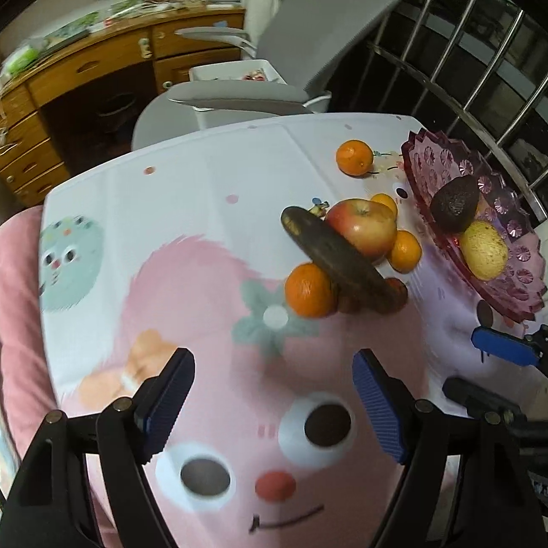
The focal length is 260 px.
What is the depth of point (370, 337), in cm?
22.3
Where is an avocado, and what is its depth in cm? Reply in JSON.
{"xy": [455, 202], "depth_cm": 22.8}
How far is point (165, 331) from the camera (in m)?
0.205
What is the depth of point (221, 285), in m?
0.225
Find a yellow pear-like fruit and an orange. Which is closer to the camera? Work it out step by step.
Yellow pear-like fruit: pixel (483, 251), depth ≈ 22.0 cm
Orange: pixel (310, 291), depth ≈ 19.3 cm
Comparison: 19.3 < 22.0
Closer to the camera: orange
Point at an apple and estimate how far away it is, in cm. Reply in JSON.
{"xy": [363, 230], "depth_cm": 19.9}
